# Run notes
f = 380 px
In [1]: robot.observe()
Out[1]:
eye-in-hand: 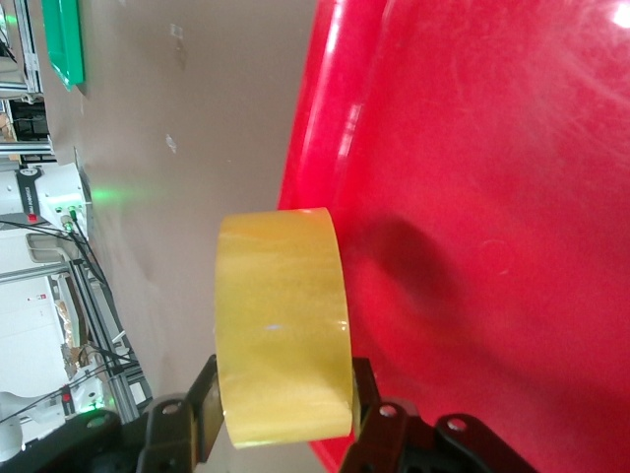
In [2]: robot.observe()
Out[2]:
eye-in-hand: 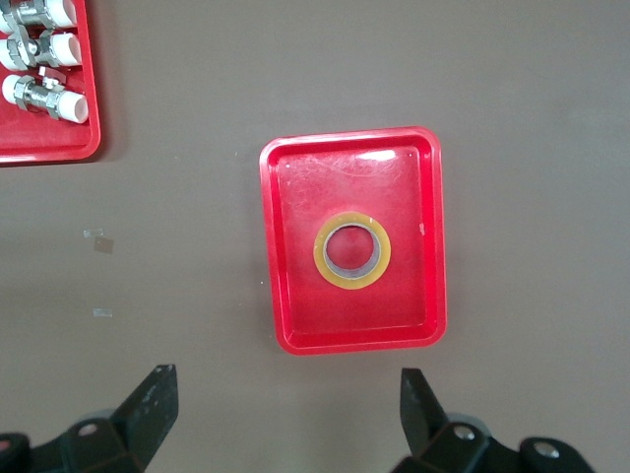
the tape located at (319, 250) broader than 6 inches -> no
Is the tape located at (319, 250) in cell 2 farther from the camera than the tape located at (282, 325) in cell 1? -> yes
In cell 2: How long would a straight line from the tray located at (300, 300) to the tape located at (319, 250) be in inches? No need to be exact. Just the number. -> 4
